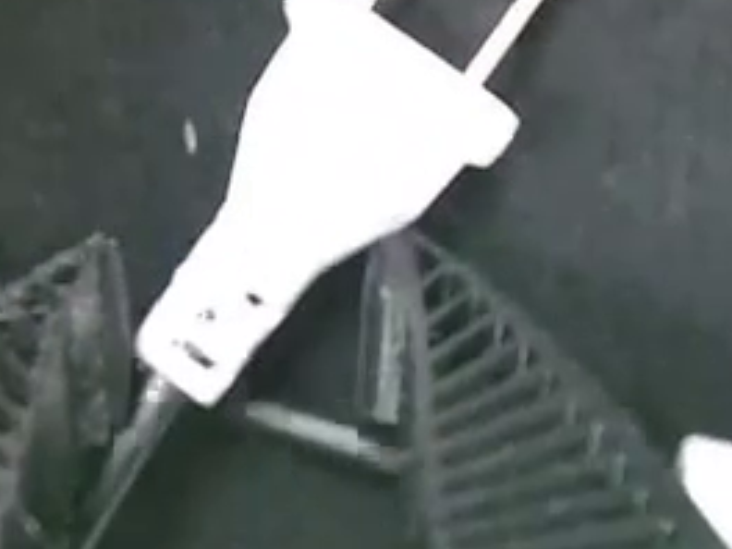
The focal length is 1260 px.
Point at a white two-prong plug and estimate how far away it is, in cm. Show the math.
Position in the image: (345, 140)
Edge pixels: (244, 110), (437, 196)
Size in the image = √((437 - 244)² + (196 - 110)²) = 211 px
Physical size ≈ 2.0 cm
Distance = focal length × physical size / size in the image = 1260 × 2.0 / 211 = 11.9 cm
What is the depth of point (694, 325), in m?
0.125
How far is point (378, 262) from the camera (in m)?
0.120
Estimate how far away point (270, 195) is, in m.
0.118
